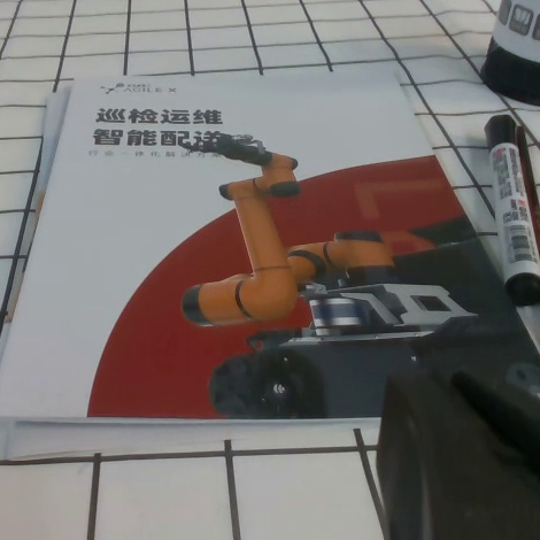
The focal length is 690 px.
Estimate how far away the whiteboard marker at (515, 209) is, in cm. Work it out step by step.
Real span ≈ 1.7 cm
Opposite edges: (495, 213), (531, 207)
Span in pixels = √((531 − 495)² + (213 − 207)²) = 36 px
Distance from the camera = focal length × real span ÷ span in pixels = 690 × 1.7 ÷ 36 = 32.6 cm
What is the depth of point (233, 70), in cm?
49.5
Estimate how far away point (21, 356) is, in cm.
29.0
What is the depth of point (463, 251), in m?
0.328
